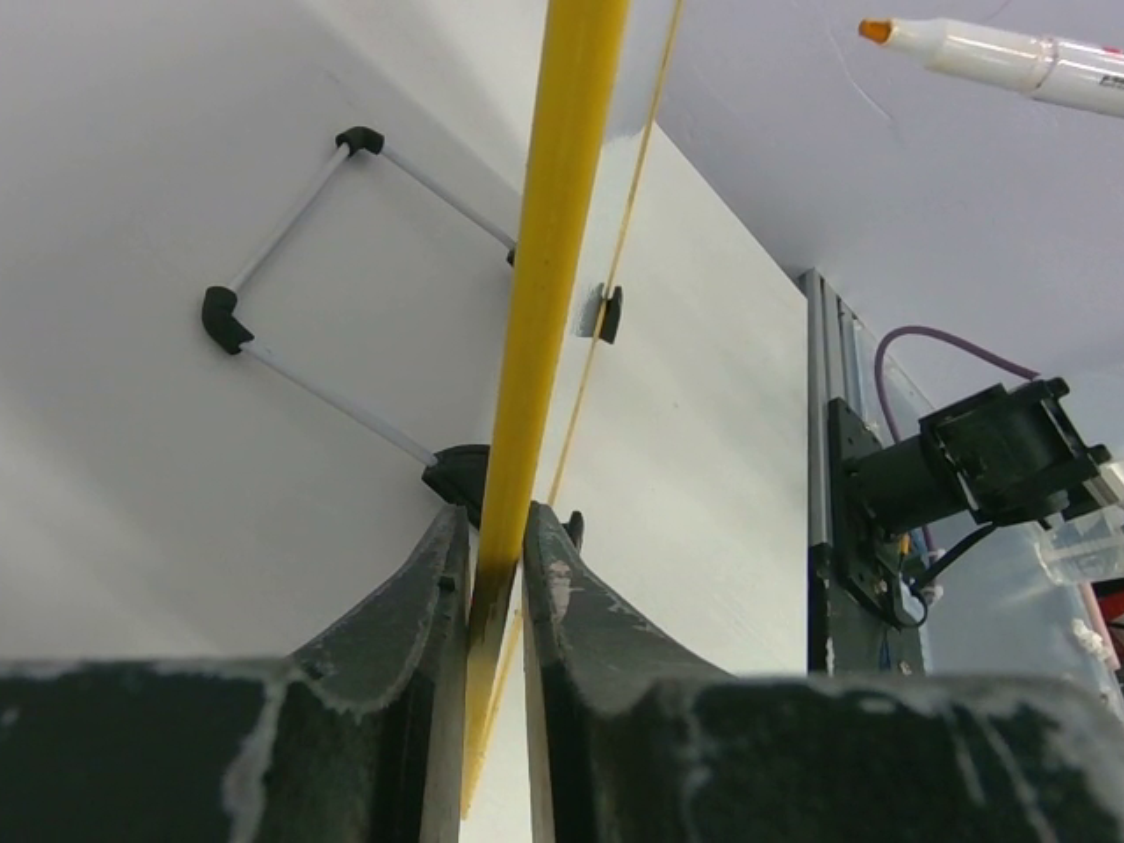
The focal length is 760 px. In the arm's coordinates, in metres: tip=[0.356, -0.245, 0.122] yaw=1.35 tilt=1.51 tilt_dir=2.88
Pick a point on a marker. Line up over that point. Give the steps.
Marker: pixel (1086, 78)
Where the gripper would land: (259, 669)
Error right in the picture: about 0.044 m
Error up in the picture: about 0.052 m
Picture right, in the arm's axes = (cos(yaw), sin(yaw)) = (cos(1.35), sin(1.35)) = (0.219, 0.976)
Picture up, in the arm's axes = (-sin(yaw), cos(yaw)) = (-0.976, 0.219)
Move = error right * picture right + error up * picture up = 0.044 * (0.219, 0.976) + 0.052 * (-0.976, 0.219) = (-0.041, 0.054) m
Target = tip + move = (0.356, -0.245) + (-0.041, 0.054) = (0.315, -0.191) m
Distance to move = sqrt((-0.041)^2 + 0.054^2) = 0.068 m
Already lined up (within 0.02 m)? 0.068 >= 0.02, so no
